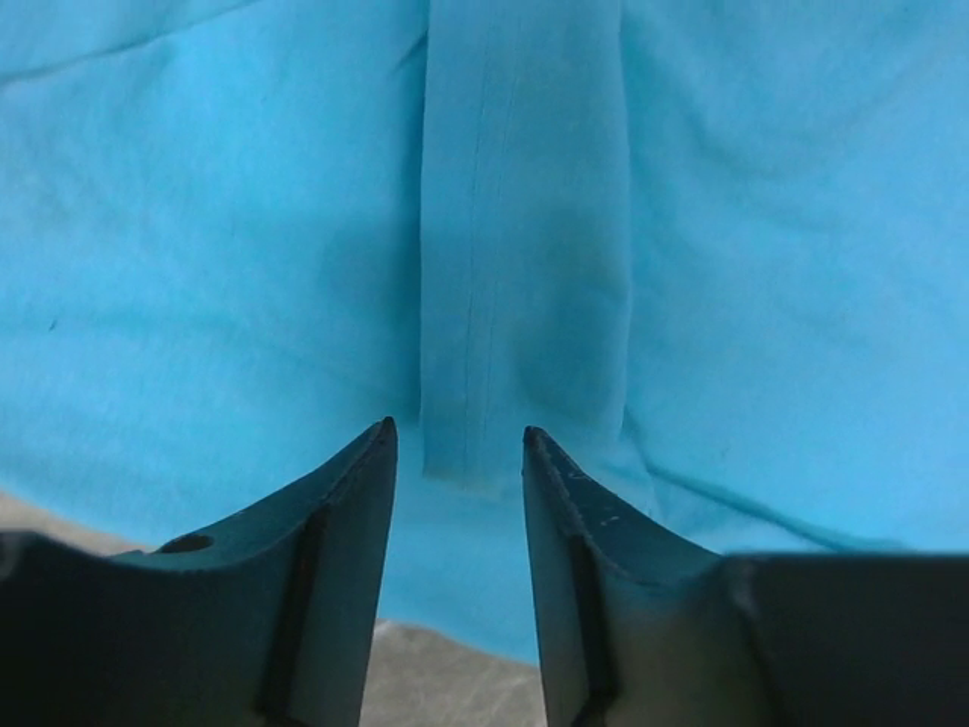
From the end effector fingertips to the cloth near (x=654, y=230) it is 3.1 in.
